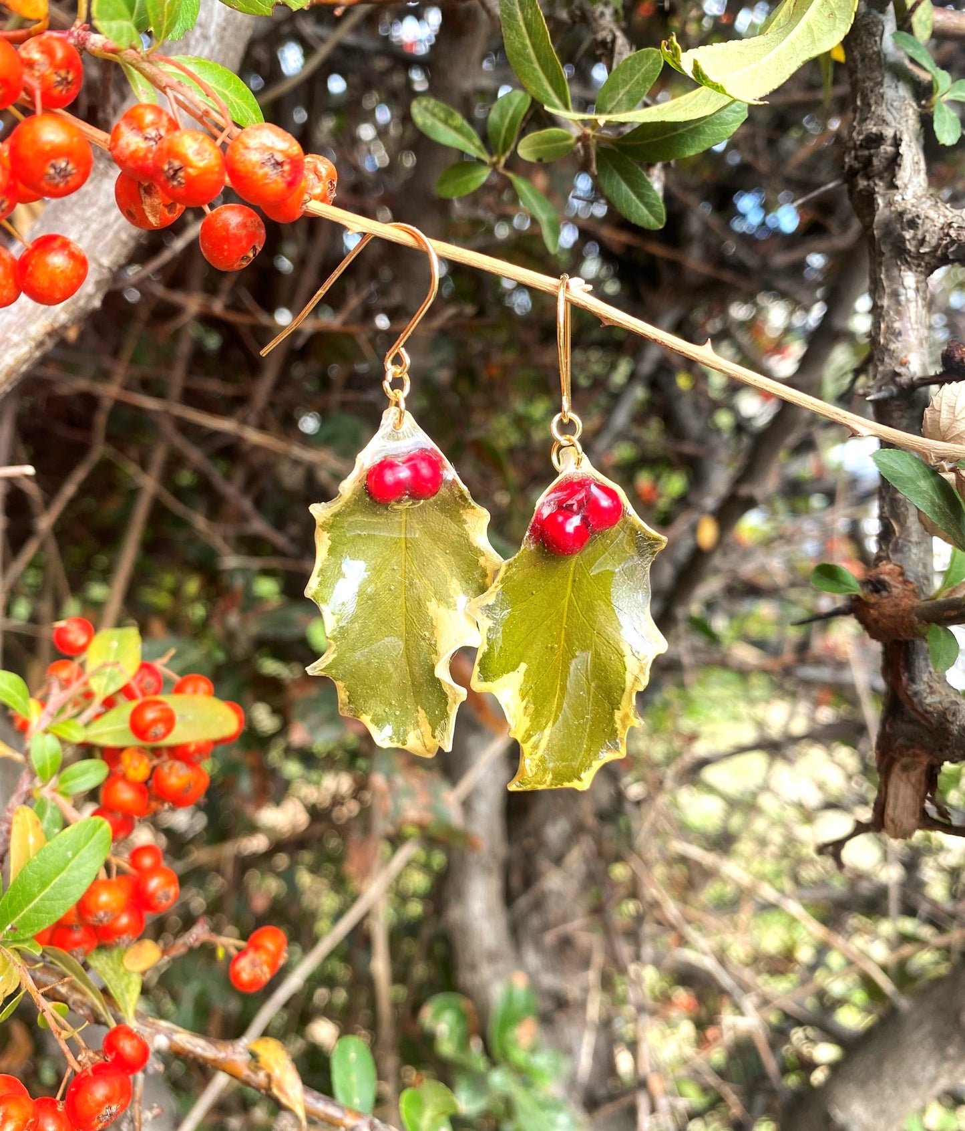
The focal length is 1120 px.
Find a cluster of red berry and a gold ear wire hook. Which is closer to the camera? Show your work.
Cluster of red berry: at (117, 906), depth: about 15.2 cm
Gold ear wire hook: at (406, 333), depth: about 12.6 cm
Depths: 12.6 < 15.2
Answer: gold ear wire hook
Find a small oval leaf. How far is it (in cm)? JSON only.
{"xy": [354, 1073], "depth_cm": 19.2}
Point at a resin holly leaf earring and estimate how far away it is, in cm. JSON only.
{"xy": [399, 568], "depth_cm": 13.1}
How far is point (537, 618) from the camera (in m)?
0.131
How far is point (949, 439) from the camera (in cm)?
13.4
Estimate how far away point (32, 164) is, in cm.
11.2
